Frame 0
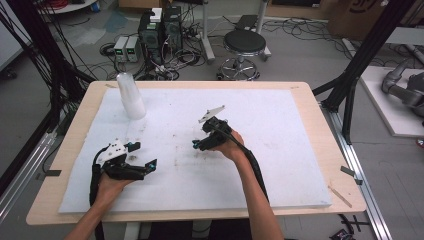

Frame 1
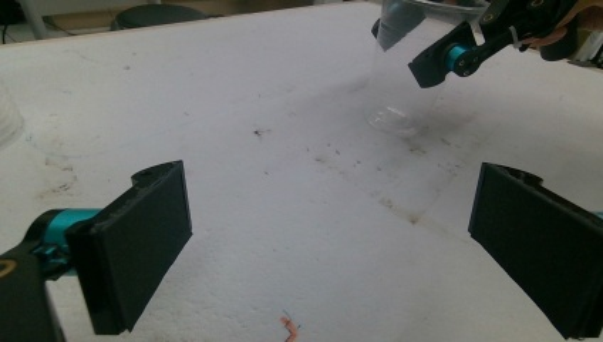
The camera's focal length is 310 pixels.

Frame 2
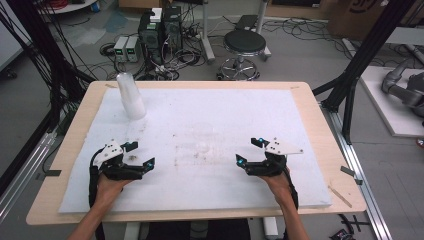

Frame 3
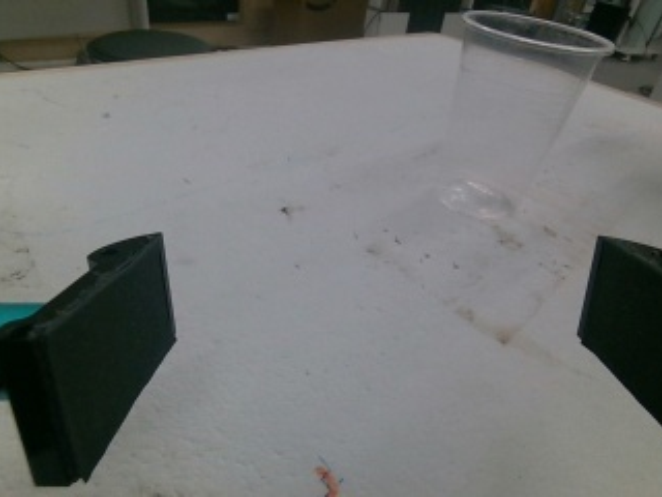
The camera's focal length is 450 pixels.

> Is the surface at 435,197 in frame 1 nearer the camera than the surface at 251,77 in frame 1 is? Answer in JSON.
{"result": true}
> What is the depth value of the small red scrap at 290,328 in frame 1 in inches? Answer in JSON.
{"result_in": 4.8}
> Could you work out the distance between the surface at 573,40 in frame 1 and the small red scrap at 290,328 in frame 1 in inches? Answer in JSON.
{"result_in": 9.7}
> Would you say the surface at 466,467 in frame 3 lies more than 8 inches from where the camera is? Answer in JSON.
{"result": false}
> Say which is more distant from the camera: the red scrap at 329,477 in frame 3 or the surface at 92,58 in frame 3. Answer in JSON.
{"result": "surface at 92,58 in frame 3"}
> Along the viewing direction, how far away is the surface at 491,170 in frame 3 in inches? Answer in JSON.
{"result_in": 9.6}
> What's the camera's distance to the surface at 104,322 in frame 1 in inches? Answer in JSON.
{"result_in": 2.4}
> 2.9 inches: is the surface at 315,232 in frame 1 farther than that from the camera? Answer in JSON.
{"result": true}
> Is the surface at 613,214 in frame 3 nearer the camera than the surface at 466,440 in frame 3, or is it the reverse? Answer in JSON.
{"result": "surface at 466,440 in frame 3"}
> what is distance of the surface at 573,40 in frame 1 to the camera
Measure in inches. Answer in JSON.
{"result_in": 7.9}
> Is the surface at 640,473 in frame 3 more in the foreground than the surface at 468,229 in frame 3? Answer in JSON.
{"result": true}
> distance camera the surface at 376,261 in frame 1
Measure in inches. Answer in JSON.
{"result_in": 5.9}
